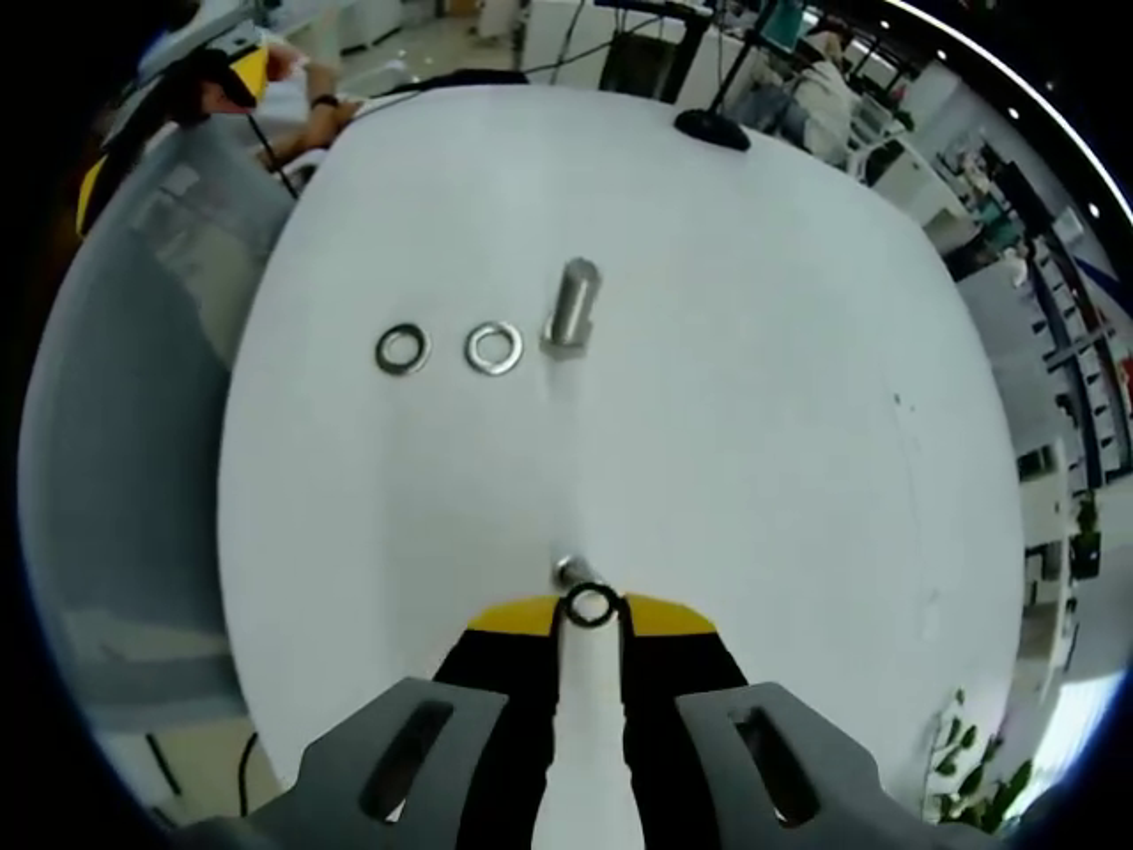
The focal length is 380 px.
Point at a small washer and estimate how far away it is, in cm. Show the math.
Location: (493, 328)
Endpoints: (466, 348), (521, 348)
Span in the image = 521 - 466 = 55 px
Physical span ≈ 3.4 cm
Distance = focal length · physical span / span in the image = 380 · 3.4 / 55 = 23.5 cm
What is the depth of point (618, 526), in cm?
20.4
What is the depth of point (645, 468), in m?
0.22
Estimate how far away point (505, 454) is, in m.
0.20
